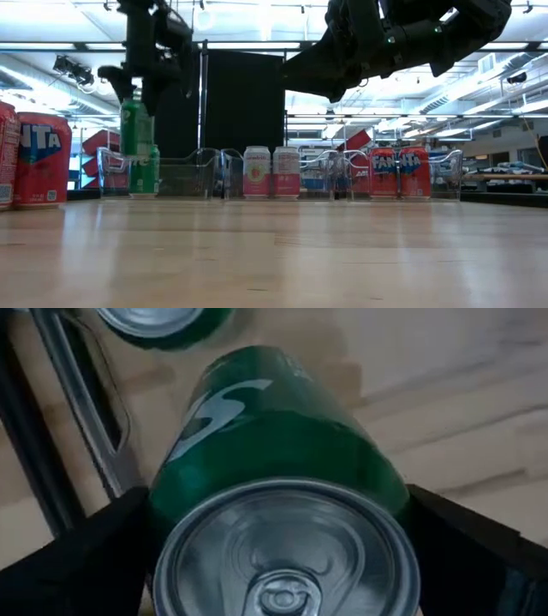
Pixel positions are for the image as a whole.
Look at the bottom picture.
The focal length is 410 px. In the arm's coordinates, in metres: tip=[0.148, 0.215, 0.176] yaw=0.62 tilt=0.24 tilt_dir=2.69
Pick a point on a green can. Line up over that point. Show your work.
Green can: at (280, 463)
Spot straight below the gripper: (264, 507)
Gap right in the image ≈ 0.003 m
Gap up in the image ≈ 0.018 m
Image right, in the arm's axes = (cos(yaw), sin(yaw)) = (cos(0.62), sin(0.62)) = (0.814, 0.581)
Image up, in the arm's axes = (-sin(yaw), cos(yaw)) = (-0.581, 0.814)
Move = gap right · image right + gap up · image up = 0.003 · (0.814, 0.581) + 0.018 · (-0.581, 0.814) = (-0.008, 0.016) m
New position = tip + move = (0.148, 0.215) + (-0.008, 0.016) = (0.140, 0.231) m
Distance to move = √((-0.008)² + 0.016²) = 0.018 m
Lined up before moving (within 0.02 m)? 0.018 < 0.02, so yes
